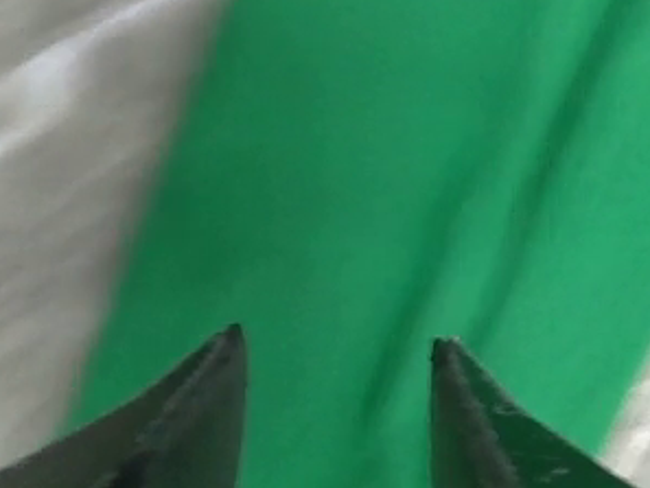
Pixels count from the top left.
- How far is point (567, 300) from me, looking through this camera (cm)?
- I'd estimate 27.4cm.
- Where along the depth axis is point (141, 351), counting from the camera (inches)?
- Looks like 8.4in.
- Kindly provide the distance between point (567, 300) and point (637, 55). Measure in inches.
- Straight line: 3.1in.
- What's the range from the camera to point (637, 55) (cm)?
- Depth: 25.3cm.
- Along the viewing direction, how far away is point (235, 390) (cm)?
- 13.5cm, roughly.
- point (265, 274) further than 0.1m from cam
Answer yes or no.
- Yes.
